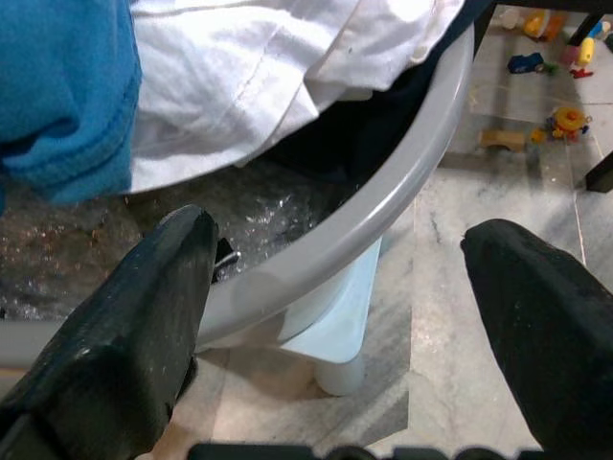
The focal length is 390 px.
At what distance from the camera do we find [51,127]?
0.102 meters

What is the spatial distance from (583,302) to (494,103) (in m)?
0.904

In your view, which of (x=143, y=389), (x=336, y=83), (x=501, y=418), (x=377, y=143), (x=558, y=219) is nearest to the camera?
(x=143, y=389)

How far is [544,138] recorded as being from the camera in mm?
793

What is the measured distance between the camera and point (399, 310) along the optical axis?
66.8 centimetres

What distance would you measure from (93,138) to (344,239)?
78 millimetres

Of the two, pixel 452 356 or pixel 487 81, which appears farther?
pixel 487 81

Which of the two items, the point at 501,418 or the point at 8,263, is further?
the point at 501,418

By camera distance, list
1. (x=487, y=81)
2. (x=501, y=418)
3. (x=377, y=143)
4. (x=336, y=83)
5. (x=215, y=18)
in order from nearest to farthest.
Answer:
(x=215, y=18) → (x=336, y=83) → (x=377, y=143) → (x=501, y=418) → (x=487, y=81)

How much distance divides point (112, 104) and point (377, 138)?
0.108 meters

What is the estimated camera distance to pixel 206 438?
602 millimetres

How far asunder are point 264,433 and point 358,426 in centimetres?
14.7

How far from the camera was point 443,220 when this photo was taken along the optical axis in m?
0.734

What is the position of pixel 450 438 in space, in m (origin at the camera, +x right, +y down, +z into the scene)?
(0.217, 0.322, 0.583)

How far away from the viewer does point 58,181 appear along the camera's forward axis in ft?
0.356

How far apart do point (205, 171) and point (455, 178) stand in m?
0.719

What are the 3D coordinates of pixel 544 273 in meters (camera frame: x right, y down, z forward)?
(0.045, 0.009, 0.072)

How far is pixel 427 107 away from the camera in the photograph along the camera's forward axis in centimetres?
14.2

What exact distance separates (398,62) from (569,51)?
1.008 meters

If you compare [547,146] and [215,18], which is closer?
[215,18]

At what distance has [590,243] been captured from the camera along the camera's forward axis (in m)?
0.709

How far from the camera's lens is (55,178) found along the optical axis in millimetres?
106

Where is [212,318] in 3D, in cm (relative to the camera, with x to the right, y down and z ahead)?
(-2.9, 2.8, 11.5)
